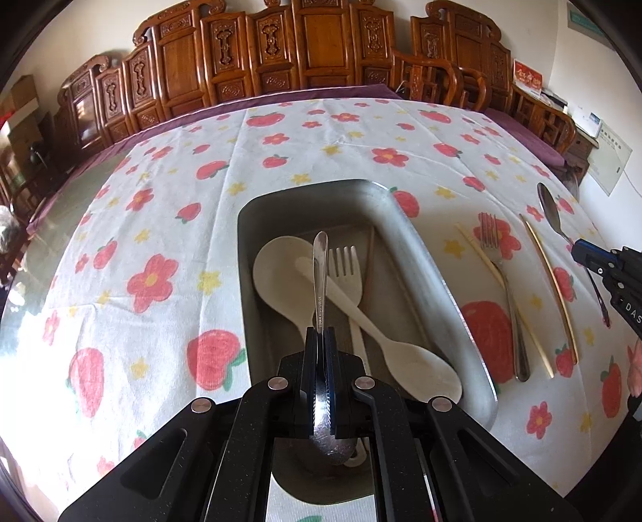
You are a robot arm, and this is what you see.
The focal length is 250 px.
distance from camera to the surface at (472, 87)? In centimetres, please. 62.3cm
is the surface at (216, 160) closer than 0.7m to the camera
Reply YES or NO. YES
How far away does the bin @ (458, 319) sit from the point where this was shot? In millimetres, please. 125mm
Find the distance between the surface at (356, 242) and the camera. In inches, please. 8.8in
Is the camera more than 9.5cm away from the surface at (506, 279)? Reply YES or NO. YES
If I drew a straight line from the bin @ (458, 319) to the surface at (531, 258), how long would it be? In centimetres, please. 19.4cm
